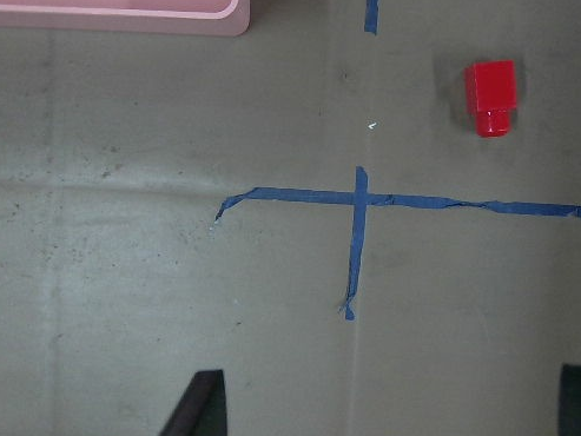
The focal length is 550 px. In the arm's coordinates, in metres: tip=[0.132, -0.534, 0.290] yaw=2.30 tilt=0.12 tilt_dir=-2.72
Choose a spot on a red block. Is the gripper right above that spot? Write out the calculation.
Red block: pixel (489, 81)
Spot straight below the gripper: (353, 252)
Error right in the picture ~ 0.106 m
Error up in the picture ~ 0.131 m
Picture right, in the arm's axes = (cos(yaw), sin(yaw)) = (cos(2.30), sin(2.30)) = (-0.666, 0.746)
Picture up, in the arm's axes = (-sin(yaw), cos(yaw)) = (-0.746, -0.666)
Move = error right * picture right + error up * picture up = 0.106 * (-0.666, 0.746) + 0.131 * (-0.746, -0.666) = (-0.168, -0.008) m
Goal = tip + move = (0.132, -0.534) + (-0.168, -0.008) = (-0.036, -0.542) m
Distance to move = sqrt((-0.168)**2 + (-0.008)**2) = 0.168 m
Lined up (within 0.02 m)? 0.168 >= 0.02, so no
